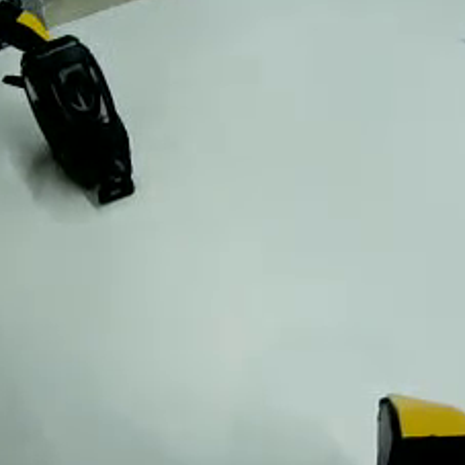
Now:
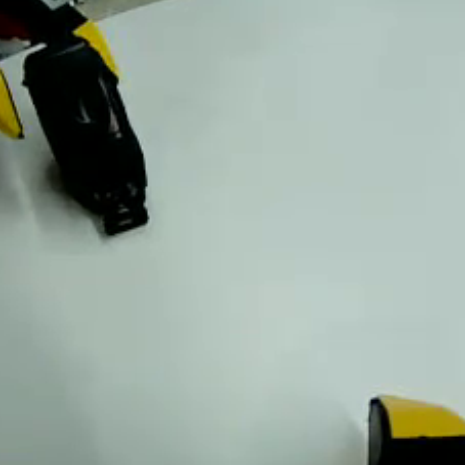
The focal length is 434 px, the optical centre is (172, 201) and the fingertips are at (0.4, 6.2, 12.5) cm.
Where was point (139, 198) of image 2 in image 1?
[127, 173]
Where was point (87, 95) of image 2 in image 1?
[82, 87]
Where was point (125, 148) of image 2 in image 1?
[113, 131]
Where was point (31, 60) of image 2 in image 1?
[27, 59]
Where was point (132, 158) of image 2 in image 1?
[118, 140]
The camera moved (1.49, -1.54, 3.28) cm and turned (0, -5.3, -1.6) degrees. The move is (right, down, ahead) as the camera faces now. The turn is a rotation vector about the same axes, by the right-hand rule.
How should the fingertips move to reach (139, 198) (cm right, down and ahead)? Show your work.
Match in image 1: (127, 173)
Lens distortion: small
With the camera's turn undone = (127, 173) rotated by (0, 5.3, 1.6) degrees = (168, 172)
Parallax in x = 168 - 139 = 29 px
Pixels from centre = 168 - 172 = -4 px
Depth = (focal length * move right - pixels from centre * move ahead) / parallax = (434 * 1.49 - (-4) * 3.28) / 29 = (646.66 - (-13.12)) / 29 = 659.78 / 29 = 22.8 cm
Right of the camera = (x - centre x) * depth / focal length = (139 - 172) * 22.8 / 434 = -1.7 cm
Down from the camera = (y - centre y) * depth / focal length = (198 - 201) * 22.8 / 434 = -0.2 cm
From the fingertips = (right, down, depth) - fingertips = (-1.7, -0.2, 22.8) - (0.4, 6.2, 12.5) = (-2.1, -6.4, 10.3) cm
Between the fingers? no
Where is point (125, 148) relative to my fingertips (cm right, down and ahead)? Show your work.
Match in image 1: (113, 131)
Lens distortion: small
With the camera's turn undone = (113, 131) rotated by (0, 5.3, 1.6) degrees = (155, 131)
Parallax in x = 155 - 125 = 30 px
Pixels from centre = 155 - 172 = -17 px
Depth = (focal length * move right - pixels from centre * move ahead) / parallax = (434 * 1.49 - (-17) * 3.28) / 30 = (646.66 - (-55.76)) / 30 = 702.42 / 30 = 23.4 cm
Right of the camera = (x - centre x) * depth / focal length = (125 - 172) * 23.4 / 434 = -2.5 cm
Down from the camera = (y - centre y) * depth / focal length = (148 - 201) * 23.4 / 434 = -2.9 cm
From the fingertips = (right, down, depth) - fingertips = (-2.5, -2.9, 23.4) - (0.4, 6.2, 12.5) = (-2.9, -9.1, 10.9) cm
Between the fingers? no
